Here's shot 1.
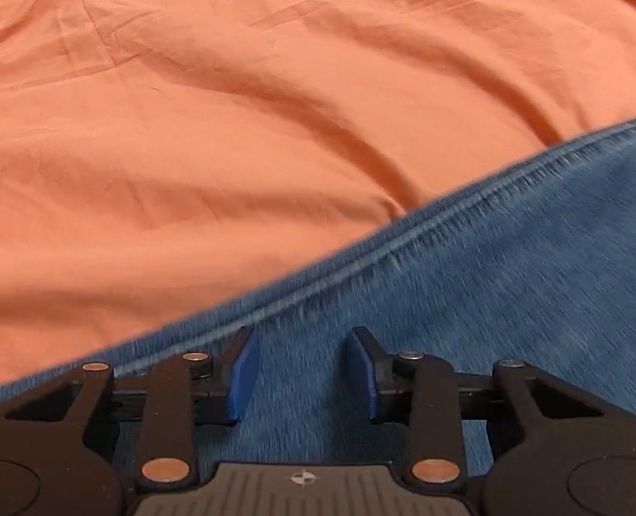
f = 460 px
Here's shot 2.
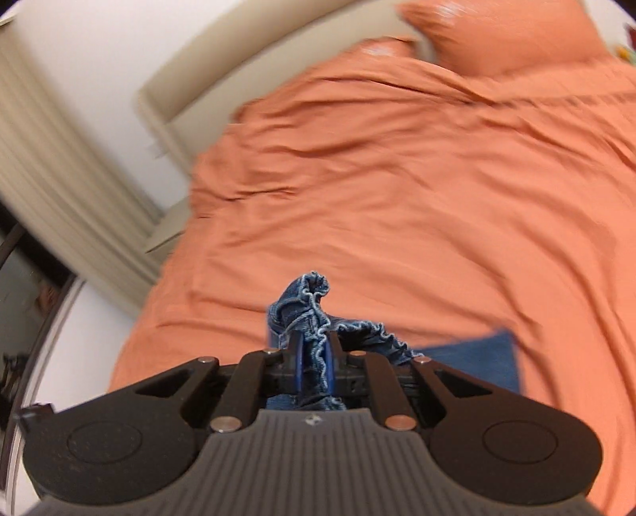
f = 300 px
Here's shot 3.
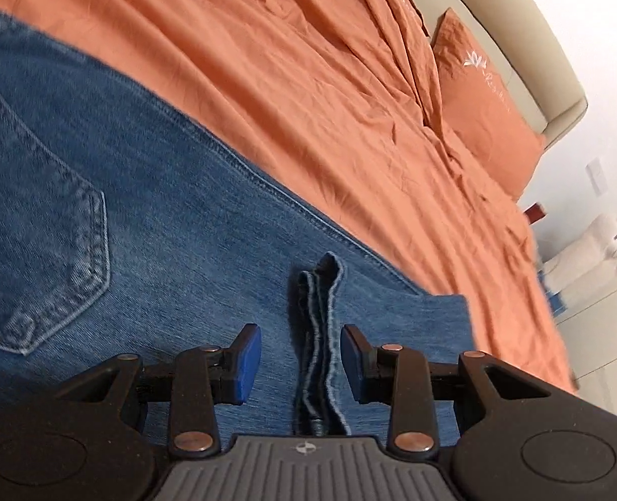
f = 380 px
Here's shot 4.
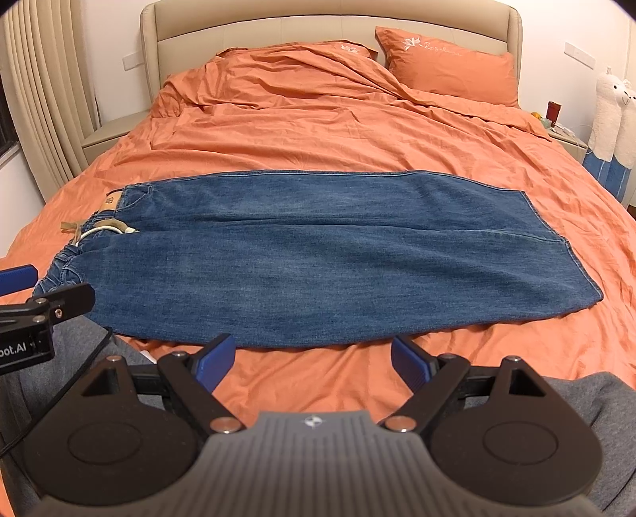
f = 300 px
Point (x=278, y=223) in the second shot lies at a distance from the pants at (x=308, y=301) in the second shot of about 561 mm.
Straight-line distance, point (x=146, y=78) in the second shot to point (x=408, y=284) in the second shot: 1433 mm.
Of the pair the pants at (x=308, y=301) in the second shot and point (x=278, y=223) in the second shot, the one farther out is point (x=278, y=223) in the second shot.
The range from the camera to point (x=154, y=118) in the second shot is 1087 mm.
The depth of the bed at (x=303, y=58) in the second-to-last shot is 537 mm.
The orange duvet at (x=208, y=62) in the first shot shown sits 235 mm from the camera.
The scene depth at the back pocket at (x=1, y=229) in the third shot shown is 141 mm.
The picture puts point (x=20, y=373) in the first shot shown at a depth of 137 mm.
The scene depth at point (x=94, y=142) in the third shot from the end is 1239 mm.
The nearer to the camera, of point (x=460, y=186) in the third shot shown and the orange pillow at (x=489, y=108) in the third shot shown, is point (x=460, y=186) in the third shot shown.
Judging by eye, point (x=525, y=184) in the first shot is 182 mm from the camera.
